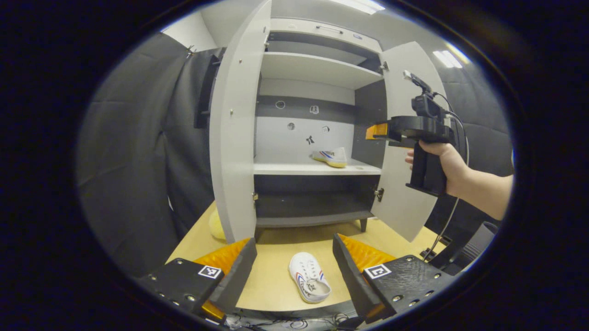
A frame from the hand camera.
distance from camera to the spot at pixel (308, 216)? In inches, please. Close to 21.9 inches.
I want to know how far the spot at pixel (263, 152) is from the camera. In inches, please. 27.6 inches, roughly.
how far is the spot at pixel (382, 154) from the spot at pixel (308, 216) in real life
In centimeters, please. I'd say 41.5 centimeters.
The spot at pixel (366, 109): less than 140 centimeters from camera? Yes.
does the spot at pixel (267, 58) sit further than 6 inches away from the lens Yes.
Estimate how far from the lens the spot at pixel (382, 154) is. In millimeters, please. Approximately 520 millimeters.
